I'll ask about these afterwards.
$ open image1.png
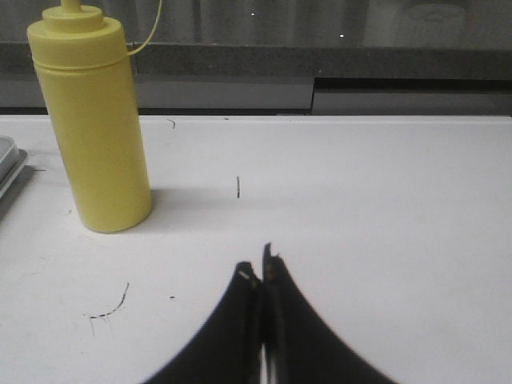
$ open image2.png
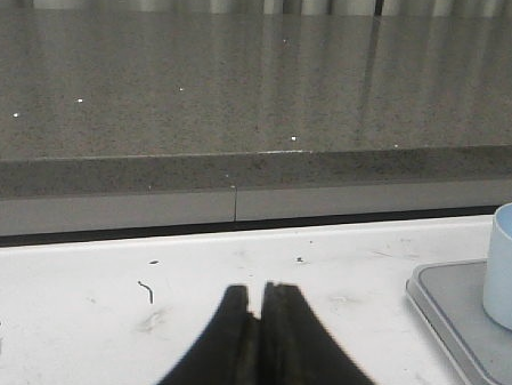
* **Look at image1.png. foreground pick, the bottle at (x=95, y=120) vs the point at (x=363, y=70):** The bottle at (x=95, y=120).
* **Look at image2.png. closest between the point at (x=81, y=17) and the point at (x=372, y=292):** The point at (x=372, y=292).
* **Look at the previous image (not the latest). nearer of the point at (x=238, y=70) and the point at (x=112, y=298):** The point at (x=112, y=298).
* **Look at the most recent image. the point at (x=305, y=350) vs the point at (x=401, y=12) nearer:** The point at (x=305, y=350).
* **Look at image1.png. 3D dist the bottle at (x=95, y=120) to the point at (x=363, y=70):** 0.349 m.
